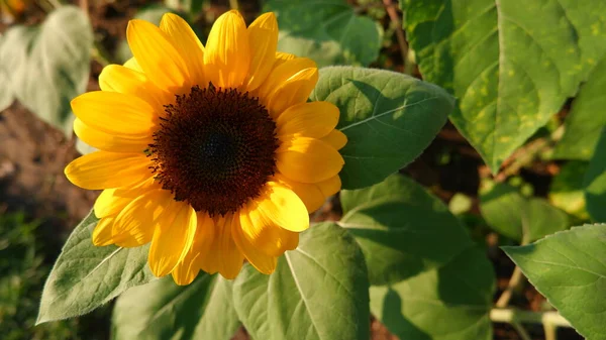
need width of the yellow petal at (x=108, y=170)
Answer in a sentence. To fit around the yellow petal at (x=108, y=170), the fingers should spread 15 millimeters.
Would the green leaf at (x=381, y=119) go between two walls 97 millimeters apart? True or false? True
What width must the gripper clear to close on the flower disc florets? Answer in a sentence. The width of the flower disc florets is 54 millimeters.
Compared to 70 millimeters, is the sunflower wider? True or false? True
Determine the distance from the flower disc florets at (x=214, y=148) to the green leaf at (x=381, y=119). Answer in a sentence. The 3D distance between the flower disc florets at (x=214, y=148) and the green leaf at (x=381, y=119) comes to 76 millimeters.
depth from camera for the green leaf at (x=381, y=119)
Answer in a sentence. The estimated depth of the green leaf at (x=381, y=119) from the camera is 338 millimeters.
